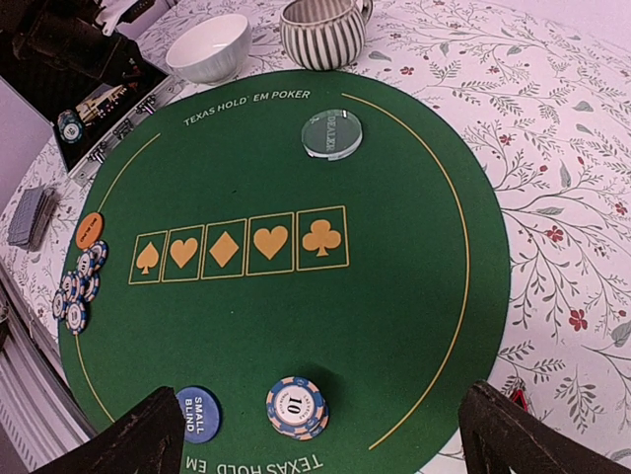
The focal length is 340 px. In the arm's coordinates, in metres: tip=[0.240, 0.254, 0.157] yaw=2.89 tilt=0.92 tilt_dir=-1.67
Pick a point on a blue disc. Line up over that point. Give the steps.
Blue disc: at (198, 404)
Going straight down, the gripper lands at: (364, 396)
Offset right in the image: about -0.132 m
Offset up in the image: about -0.008 m
Image right, in the arm's axes = (cos(yaw), sin(yaw)) = (cos(2.89), sin(2.89)) = (-0.969, 0.249)
Image up, in the arm's axes = (-sin(yaw), cos(yaw)) = (-0.249, -0.969)
Move = offset right * image right + offset up * image up = -0.132 * (-0.969, 0.249) + (-0.008) * (-0.249, -0.969) = (0.130, -0.025) m
Target = tip + move = (0.240, 0.254) + (0.130, -0.025) = (0.370, 0.229) m
Length of the move = sqrt(0.130^2 + (-0.025)^2) = 0.132 m
Lined up to begin with (within 0.02 m)? 0.132 >= 0.02, so no
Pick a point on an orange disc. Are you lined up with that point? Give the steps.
Orange disc: at (91, 227)
Going straight down, the gripper lands at: (364, 396)
Offset right in the image: about -0.313 m
Offset up in the image: about 0.177 m
Image right, in the arm's axes = (cos(yaw), sin(yaw)) = (cos(2.89), sin(2.89)) = (-0.969, 0.249)
Image up, in the arm's axes = (-sin(yaw), cos(yaw)) = (-0.249, -0.969)
Move = offset right * image right + offset up * image up = -0.313 * (-0.969, 0.249) + 0.177 * (-0.249, -0.969) = (0.259, -0.249) m
Target = tip + move = (0.240, 0.254) + (0.259, -0.249) = (0.499, 0.005) m
Length of the move = sqrt(0.259^2 + (-0.249)^2) = 0.359 m
Lined up (within 0.02 m)? 0.359 >= 0.02, so no
